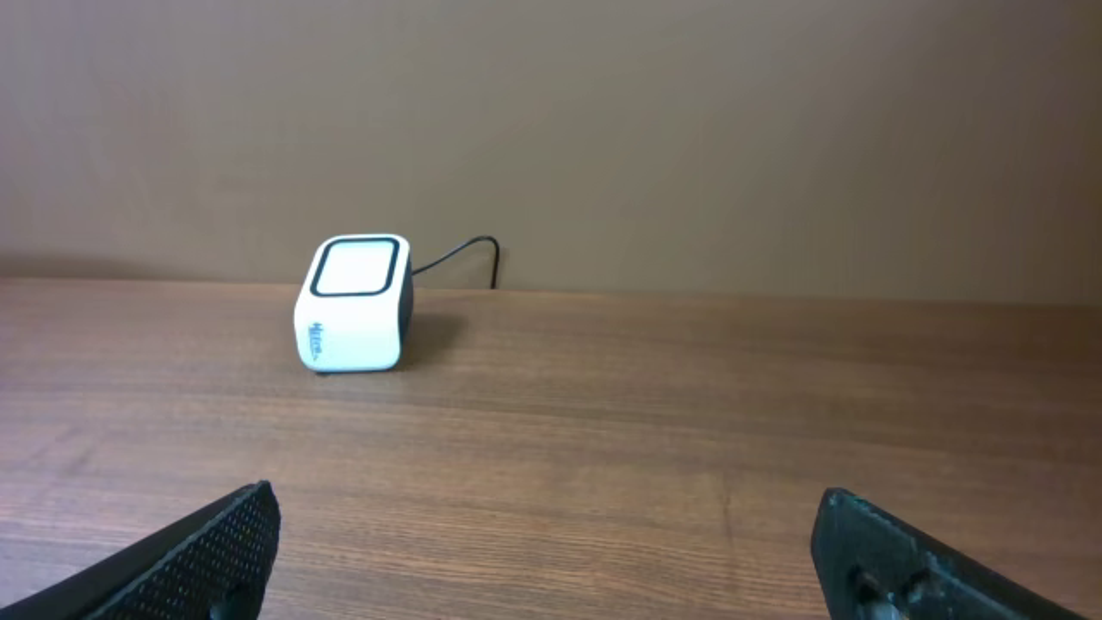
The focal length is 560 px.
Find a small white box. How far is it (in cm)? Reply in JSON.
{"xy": [353, 307], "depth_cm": 47.2}
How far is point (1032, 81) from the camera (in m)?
0.49
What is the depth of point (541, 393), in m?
0.46
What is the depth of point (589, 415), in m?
0.43
